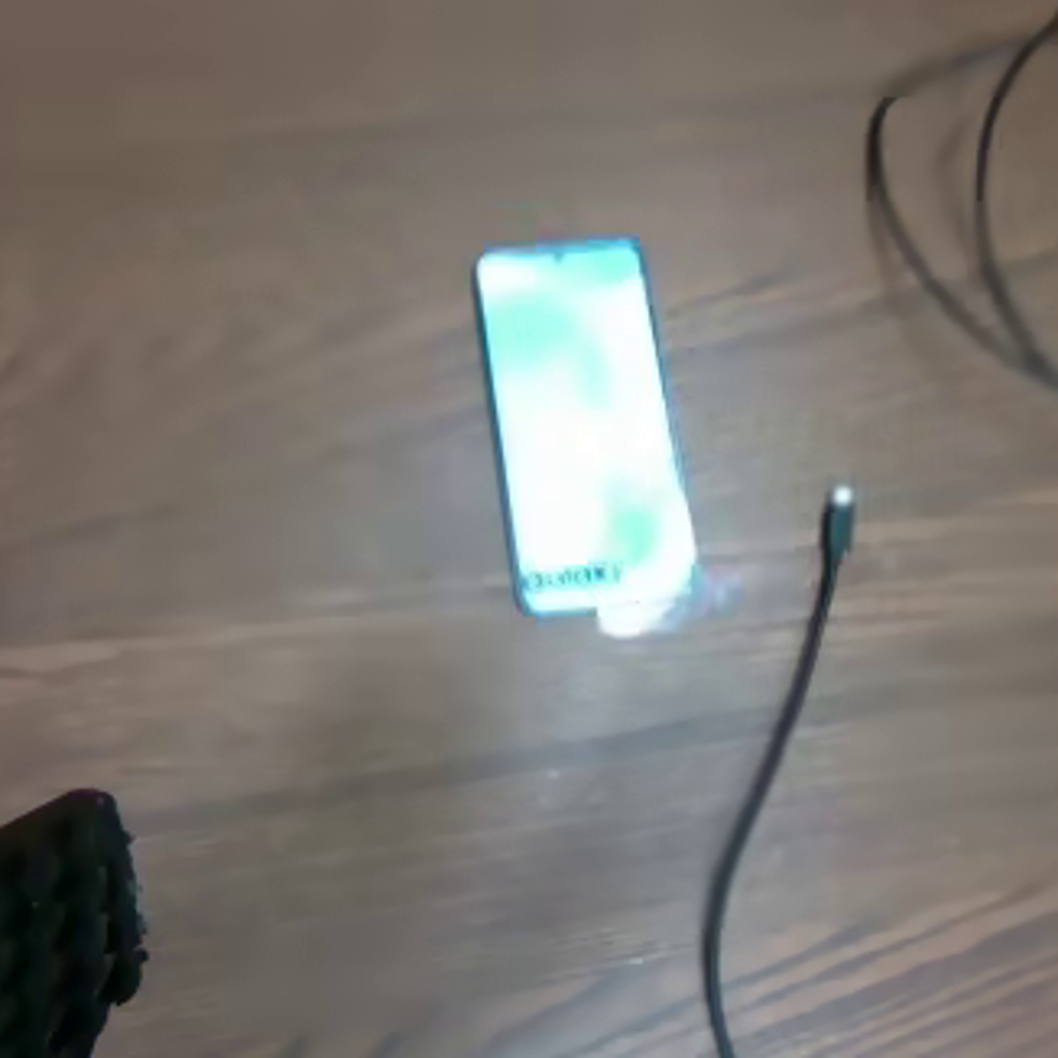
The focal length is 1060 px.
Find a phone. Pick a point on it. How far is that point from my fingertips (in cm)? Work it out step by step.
Where the fingertips would meet: pixel (631, 849), depth ≈ 9.5 cm
Phone: pixel (579, 391), depth ≈ 45.4 cm
Ahead = object depth − fingertip depth = 45.4 − 9.5 = 35.9 cm
Right of the fingertips ≈ -2.6 cm
Down from the fingertips ≈ -7.0 cm
Straight-line distance = √(ahead² + right² + down²) = √(35.9² + (-2.6)² + (-7.0)²) = 36.7 cm
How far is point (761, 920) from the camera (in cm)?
42.7
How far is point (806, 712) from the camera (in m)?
0.446
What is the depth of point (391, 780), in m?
0.420
